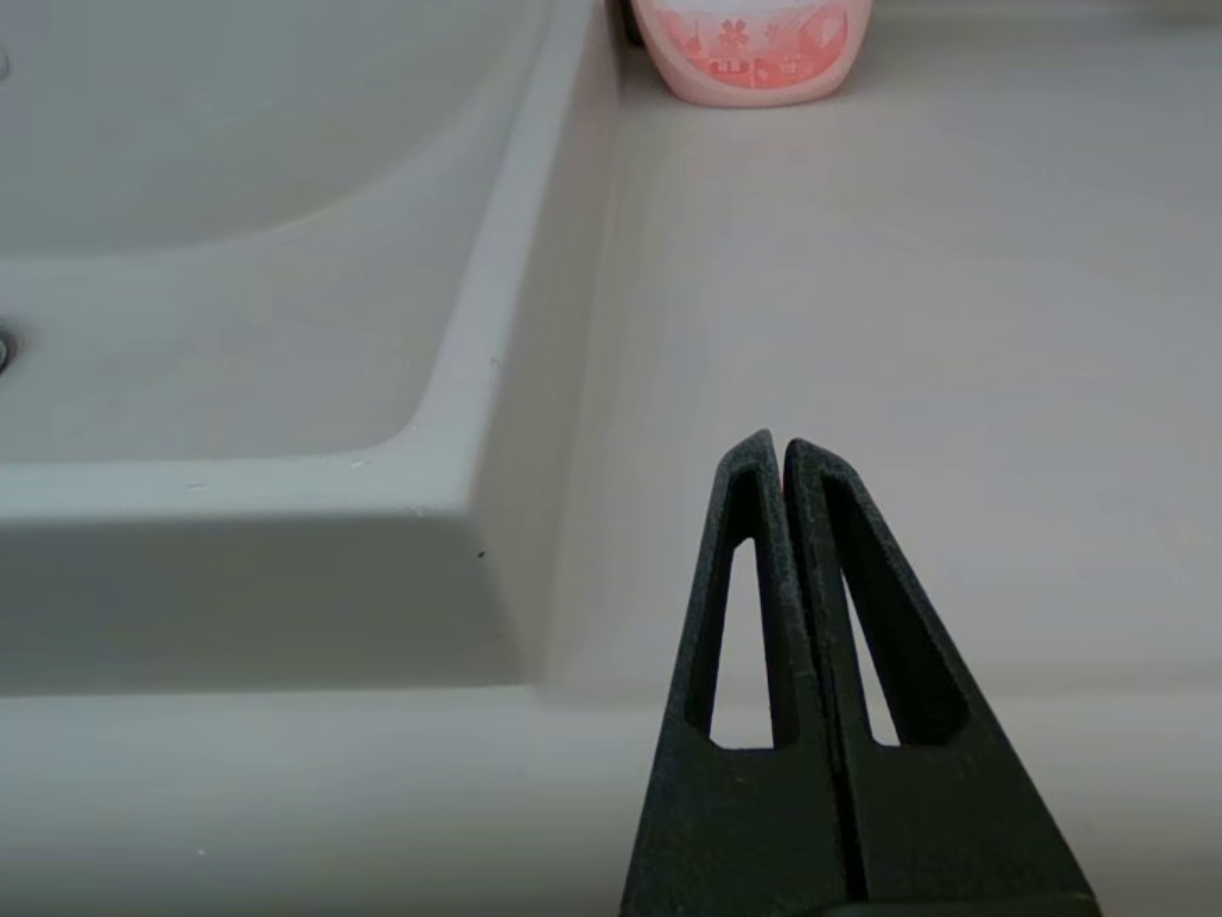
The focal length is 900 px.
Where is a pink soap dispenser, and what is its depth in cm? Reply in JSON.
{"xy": [750, 49], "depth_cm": 38.2}
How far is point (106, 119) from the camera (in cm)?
40.4
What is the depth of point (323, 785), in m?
0.182
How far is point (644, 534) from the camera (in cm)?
23.4
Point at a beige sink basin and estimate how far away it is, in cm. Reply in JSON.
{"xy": [176, 209], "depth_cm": 41.9}
